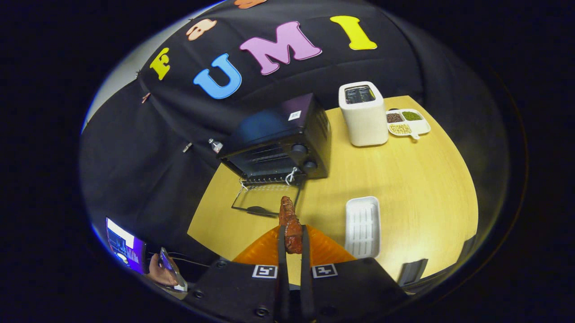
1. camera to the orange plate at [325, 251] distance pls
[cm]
Around 8.5 centimeters.
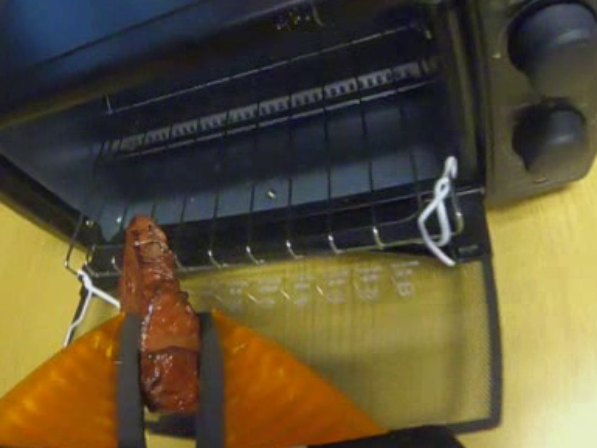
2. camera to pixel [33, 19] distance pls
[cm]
Around 22.4 centimeters.
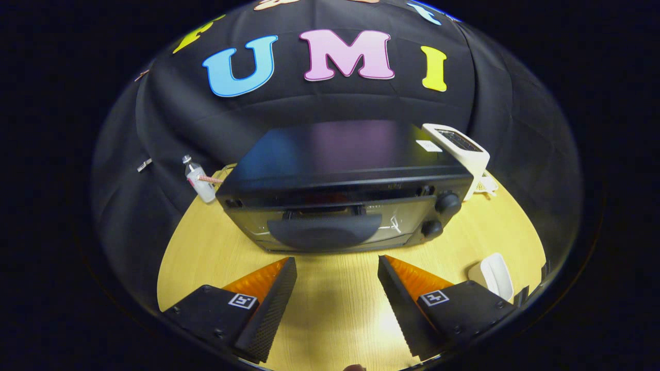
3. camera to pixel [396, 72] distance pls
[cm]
Around 49.2 centimeters.
